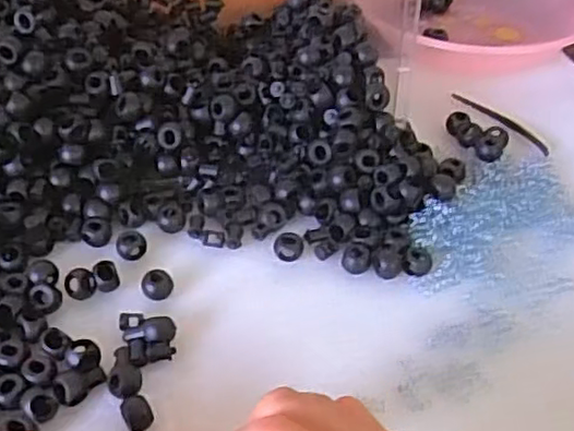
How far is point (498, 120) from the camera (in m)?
0.50
